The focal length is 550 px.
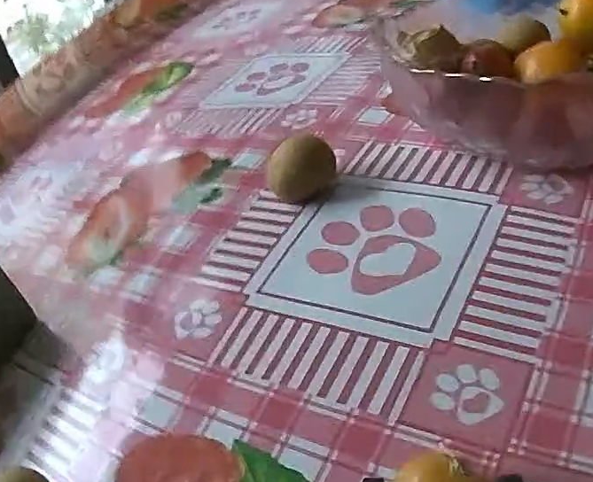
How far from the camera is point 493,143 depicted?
0.193 metres

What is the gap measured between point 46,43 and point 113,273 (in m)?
1.946

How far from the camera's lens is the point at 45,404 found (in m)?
0.189

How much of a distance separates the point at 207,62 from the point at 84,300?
0.764ft

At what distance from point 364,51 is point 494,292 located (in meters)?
0.217

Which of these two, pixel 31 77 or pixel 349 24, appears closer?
pixel 349 24

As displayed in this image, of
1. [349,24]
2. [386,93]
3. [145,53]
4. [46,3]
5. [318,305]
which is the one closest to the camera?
[318,305]

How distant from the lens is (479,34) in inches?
9.73

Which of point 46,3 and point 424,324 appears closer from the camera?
point 424,324

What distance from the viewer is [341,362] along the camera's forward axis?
0.521 ft

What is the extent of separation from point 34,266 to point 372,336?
0.194 metres

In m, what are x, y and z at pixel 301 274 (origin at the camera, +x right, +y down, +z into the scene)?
(0.002, 0.012, 0.192)

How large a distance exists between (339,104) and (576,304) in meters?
0.171

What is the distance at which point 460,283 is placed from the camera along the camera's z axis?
6.58 inches

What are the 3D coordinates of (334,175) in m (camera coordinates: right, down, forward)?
(0.015, -0.026, 0.219)

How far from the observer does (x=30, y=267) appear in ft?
0.874

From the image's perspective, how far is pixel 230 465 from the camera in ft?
0.476

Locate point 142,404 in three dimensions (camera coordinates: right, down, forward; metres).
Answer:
(-0.054, 0.051, 0.173)

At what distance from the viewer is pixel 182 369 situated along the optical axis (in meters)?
0.178

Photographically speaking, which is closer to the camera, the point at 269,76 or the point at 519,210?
the point at 519,210

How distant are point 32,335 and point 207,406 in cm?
11.1

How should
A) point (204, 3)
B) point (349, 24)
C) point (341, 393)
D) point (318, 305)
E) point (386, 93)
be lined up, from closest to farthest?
point (341, 393)
point (318, 305)
point (386, 93)
point (349, 24)
point (204, 3)

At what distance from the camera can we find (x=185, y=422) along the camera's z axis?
0.161m
